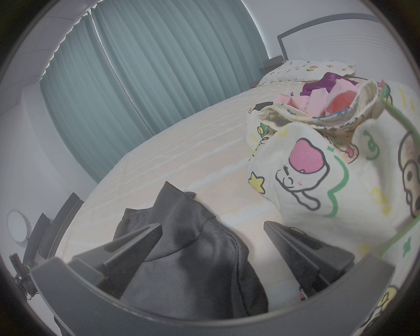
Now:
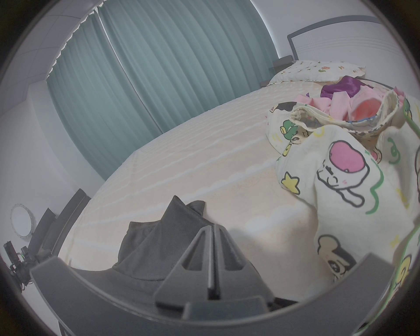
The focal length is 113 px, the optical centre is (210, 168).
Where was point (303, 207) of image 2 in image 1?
[271, 206]
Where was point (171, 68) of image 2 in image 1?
[162, 70]
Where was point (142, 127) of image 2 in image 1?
[134, 130]
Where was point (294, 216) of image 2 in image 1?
[260, 215]
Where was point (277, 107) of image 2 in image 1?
[255, 107]
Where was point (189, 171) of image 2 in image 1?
[171, 173]
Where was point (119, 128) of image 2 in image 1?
[111, 131]
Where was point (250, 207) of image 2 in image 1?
[220, 206]
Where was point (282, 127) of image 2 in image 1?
[259, 127]
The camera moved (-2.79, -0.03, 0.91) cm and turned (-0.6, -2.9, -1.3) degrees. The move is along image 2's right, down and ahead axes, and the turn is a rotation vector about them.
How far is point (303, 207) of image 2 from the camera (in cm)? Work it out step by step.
Match in image 1: (271, 206)
Lens distortion: too large to triangulate
Depth ~ 9.0 cm
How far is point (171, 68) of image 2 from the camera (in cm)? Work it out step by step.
Match in image 1: (162, 70)
Lens distortion: too large to triangulate
Depth ~ 92.5 cm
